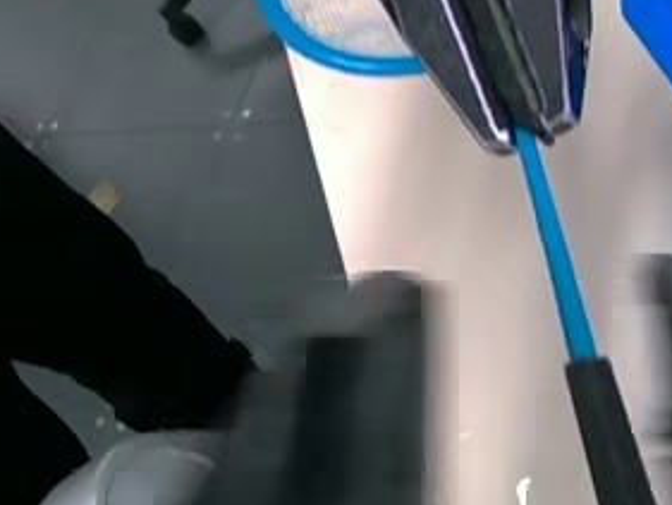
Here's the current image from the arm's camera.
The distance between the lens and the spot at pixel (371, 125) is 36.6 cm.
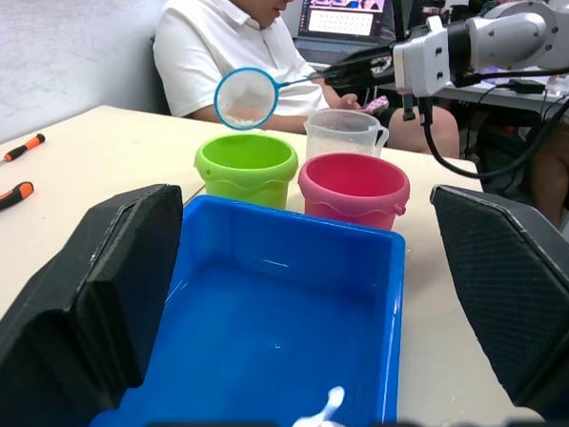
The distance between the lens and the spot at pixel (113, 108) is 81.2 cm.
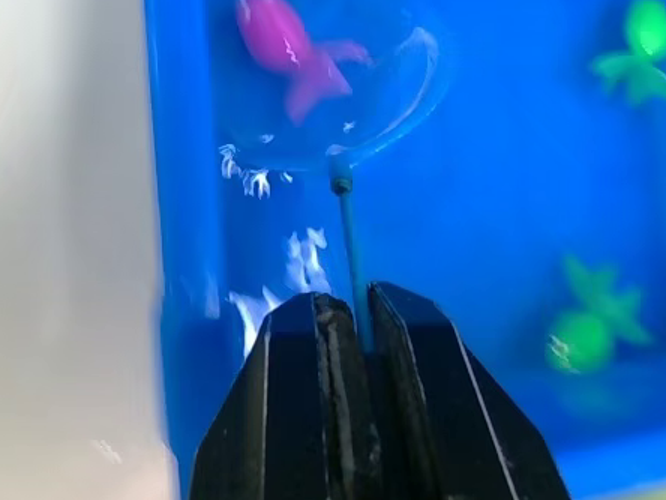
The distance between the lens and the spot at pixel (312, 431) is 6.1 cm.
